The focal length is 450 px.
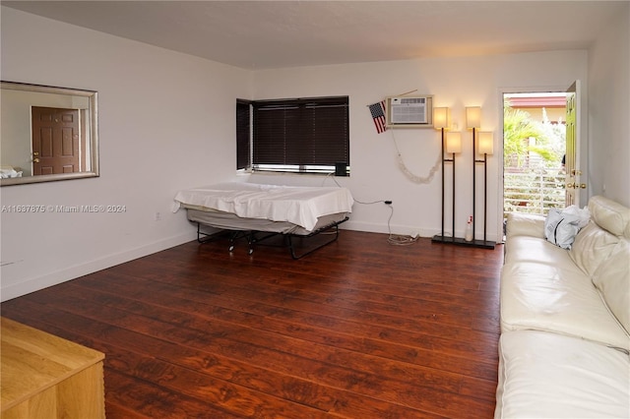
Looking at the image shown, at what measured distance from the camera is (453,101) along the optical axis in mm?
5816

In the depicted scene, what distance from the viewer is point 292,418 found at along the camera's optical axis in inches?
83.4

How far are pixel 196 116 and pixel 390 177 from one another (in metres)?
2.77

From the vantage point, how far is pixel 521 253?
3281mm

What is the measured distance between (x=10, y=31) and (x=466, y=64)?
490cm

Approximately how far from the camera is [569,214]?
363 cm

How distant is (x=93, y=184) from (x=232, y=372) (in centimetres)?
287

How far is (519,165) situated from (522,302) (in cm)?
584

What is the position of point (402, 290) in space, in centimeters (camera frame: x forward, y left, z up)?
(395, -77, -72)

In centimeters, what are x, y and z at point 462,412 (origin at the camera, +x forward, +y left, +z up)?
(215, -71, -98)

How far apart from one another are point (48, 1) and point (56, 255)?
2.21 m

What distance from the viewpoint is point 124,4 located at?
3.62 metres

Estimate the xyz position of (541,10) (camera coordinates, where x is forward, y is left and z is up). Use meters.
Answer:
(3.70, -1.89, 1.66)

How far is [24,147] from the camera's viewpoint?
381 cm

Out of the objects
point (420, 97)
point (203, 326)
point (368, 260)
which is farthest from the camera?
point (420, 97)

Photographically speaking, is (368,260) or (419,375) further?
(368,260)

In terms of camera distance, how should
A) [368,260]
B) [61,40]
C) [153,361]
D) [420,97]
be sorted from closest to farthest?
[153,361], [61,40], [368,260], [420,97]

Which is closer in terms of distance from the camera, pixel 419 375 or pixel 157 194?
pixel 419 375

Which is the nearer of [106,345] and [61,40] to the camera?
[106,345]

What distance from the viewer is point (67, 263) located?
14.1ft

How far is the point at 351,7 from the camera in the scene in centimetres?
367

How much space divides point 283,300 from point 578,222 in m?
2.48

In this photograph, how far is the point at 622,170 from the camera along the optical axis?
3543 mm
